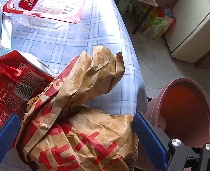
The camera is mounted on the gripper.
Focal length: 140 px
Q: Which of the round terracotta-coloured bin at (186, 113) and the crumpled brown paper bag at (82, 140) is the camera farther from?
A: The round terracotta-coloured bin.
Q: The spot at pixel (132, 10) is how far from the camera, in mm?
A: 1381 mm.
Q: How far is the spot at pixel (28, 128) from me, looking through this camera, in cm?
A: 8.7 cm.
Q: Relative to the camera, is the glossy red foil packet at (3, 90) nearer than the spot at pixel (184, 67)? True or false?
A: True.
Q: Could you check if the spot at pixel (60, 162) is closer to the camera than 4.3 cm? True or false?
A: False.
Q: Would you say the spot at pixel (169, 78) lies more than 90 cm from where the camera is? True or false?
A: True.
